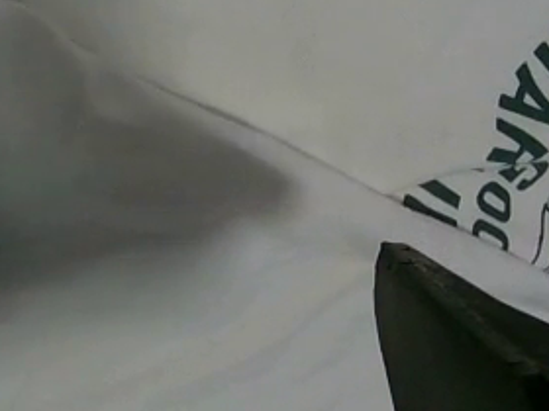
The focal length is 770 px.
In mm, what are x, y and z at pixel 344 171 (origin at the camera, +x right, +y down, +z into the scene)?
(18, -9, 208)

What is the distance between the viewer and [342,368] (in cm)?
29.1

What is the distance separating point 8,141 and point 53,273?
0.040 m

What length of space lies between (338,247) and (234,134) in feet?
0.231

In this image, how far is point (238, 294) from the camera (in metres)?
0.216

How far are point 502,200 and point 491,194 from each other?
1.1 cm

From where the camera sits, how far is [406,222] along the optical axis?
24.2 cm

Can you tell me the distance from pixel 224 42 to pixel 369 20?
3.9cm

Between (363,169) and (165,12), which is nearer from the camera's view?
(165,12)

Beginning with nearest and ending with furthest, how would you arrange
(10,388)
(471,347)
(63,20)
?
(471,347) < (63,20) < (10,388)

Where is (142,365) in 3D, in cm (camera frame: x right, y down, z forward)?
(-3.7, 4.4, 21.2)

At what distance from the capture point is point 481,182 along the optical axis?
0.846 ft

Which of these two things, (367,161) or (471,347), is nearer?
(471,347)

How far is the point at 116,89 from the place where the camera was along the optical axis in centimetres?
14.5

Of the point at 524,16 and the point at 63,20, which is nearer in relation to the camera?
the point at 63,20

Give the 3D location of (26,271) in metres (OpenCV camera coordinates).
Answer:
(-0.054, 0.014, 0.162)

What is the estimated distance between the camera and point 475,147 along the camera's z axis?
240 millimetres

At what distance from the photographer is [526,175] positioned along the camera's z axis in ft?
0.901

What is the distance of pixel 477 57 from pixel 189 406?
13.4cm

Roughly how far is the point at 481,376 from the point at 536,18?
0.143 metres

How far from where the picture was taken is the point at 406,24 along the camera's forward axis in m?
0.183

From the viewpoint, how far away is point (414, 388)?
0.415ft

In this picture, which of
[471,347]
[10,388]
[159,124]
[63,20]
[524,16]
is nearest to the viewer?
[471,347]
